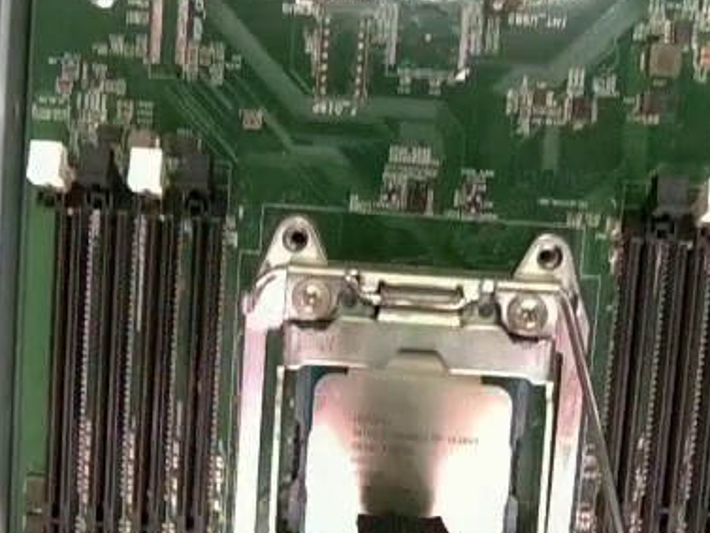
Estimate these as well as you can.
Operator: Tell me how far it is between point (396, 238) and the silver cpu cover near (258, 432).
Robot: Around 2.1 in, point to point.
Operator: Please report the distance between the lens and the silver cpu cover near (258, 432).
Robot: The silver cpu cover near (258, 432) sits about 6.6 in away.
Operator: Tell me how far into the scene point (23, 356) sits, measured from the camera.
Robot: Roughly 6.6 in.
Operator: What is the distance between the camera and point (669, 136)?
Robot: That's 6.4 in.
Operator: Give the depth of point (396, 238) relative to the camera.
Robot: Close to 6.5 in.
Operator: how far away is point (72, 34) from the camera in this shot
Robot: That's 6.5 in.
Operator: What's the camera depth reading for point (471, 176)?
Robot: 6.4 in, roughly.
